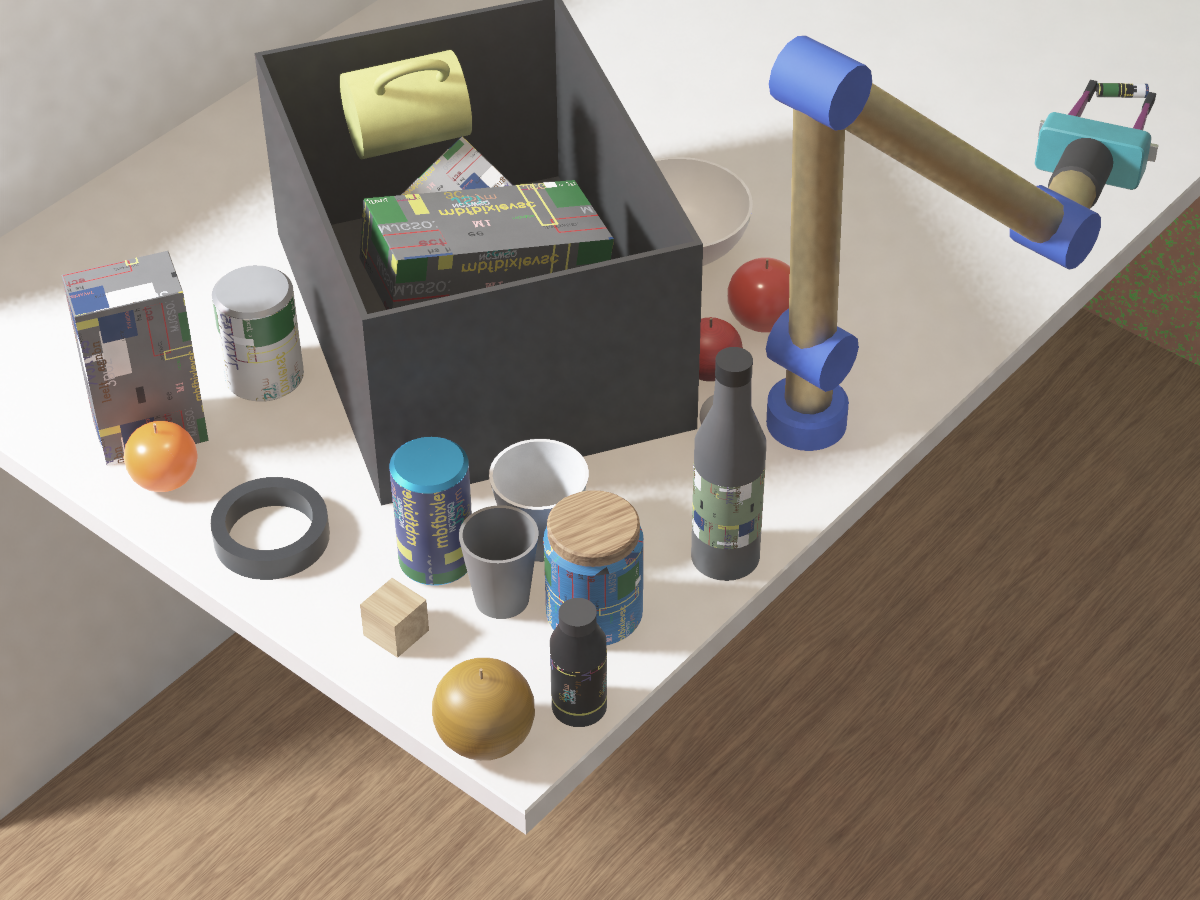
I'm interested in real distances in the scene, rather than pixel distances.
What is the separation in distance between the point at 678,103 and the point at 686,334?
51.8 cm

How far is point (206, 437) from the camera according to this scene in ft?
7.113

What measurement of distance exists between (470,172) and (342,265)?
25.6 centimetres

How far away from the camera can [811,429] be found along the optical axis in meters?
2.134

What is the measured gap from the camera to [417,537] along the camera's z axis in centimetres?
200.0

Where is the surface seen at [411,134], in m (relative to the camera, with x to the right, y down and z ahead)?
(-0.174, -0.291, 2.193)

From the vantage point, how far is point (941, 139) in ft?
6.506

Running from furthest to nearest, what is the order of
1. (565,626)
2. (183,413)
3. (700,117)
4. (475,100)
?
(700,117) → (475,100) → (183,413) → (565,626)

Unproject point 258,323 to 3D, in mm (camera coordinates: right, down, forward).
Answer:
(-307, -114, 2137)

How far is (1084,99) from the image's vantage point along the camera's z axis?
91.77 inches

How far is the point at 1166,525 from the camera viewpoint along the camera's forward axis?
3.164m

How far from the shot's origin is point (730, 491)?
1969 millimetres

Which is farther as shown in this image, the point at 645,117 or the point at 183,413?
the point at 645,117

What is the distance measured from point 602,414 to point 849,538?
3.565 ft

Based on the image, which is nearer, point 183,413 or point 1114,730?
point 183,413

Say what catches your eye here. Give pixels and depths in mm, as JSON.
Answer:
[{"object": "cup", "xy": [499, 558], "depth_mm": 2031}, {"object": "can", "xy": [258, 333], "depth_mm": 2145}]

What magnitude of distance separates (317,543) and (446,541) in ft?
0.413

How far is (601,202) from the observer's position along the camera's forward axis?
229.9 cm
